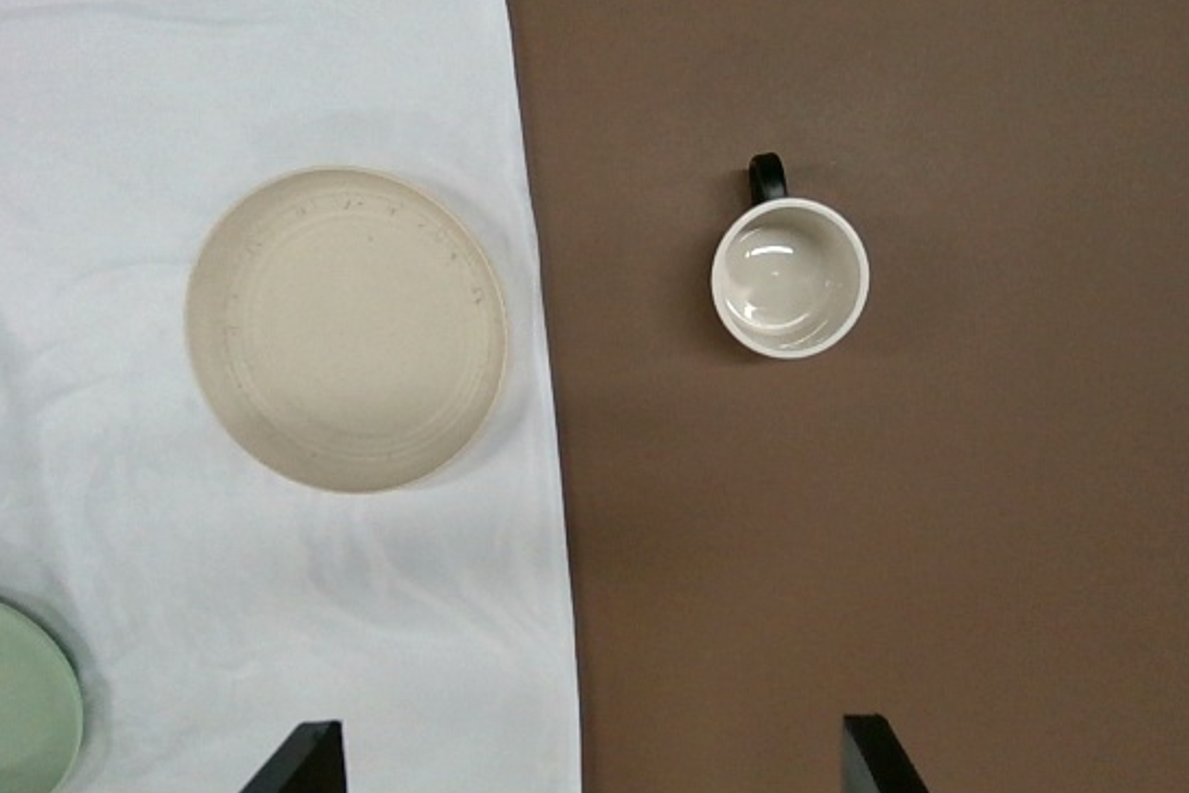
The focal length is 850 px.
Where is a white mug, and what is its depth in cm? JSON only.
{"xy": [791, 275], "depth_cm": 58.5}
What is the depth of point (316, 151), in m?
0.583
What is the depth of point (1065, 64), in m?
0.557
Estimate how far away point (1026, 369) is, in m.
0.598
